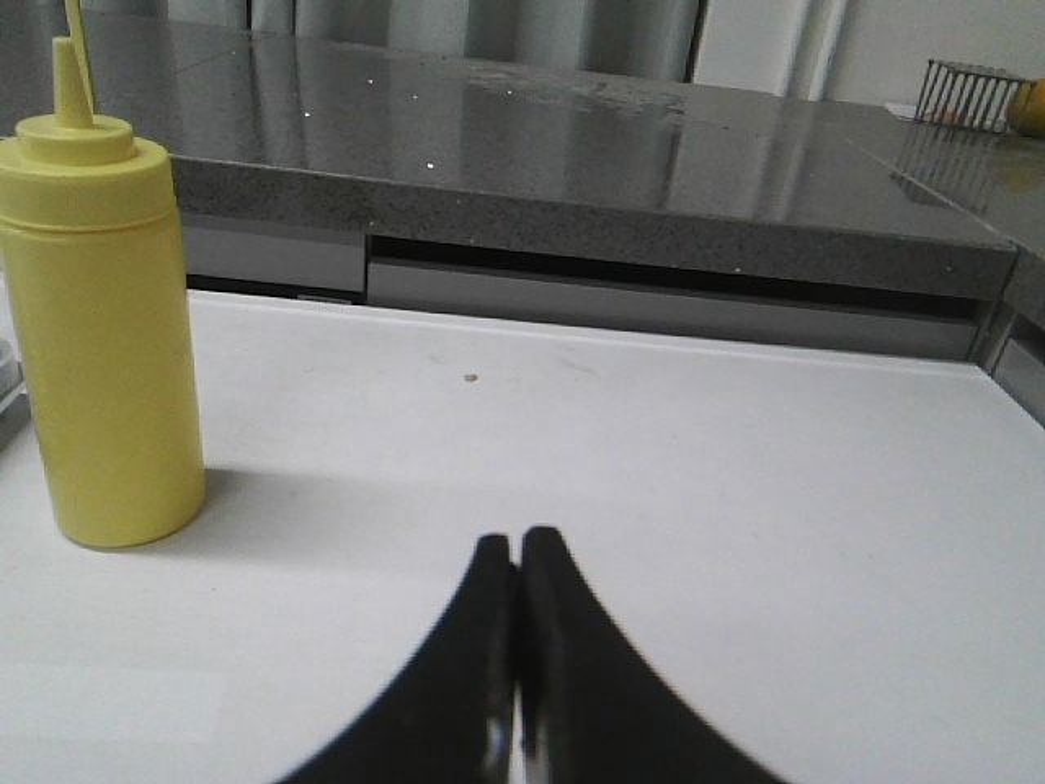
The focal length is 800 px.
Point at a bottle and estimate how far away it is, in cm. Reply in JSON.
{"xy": [88, 211], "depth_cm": 28.0}
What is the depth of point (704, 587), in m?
0.366
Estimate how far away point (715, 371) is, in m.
0.554
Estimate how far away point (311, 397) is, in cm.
47.0
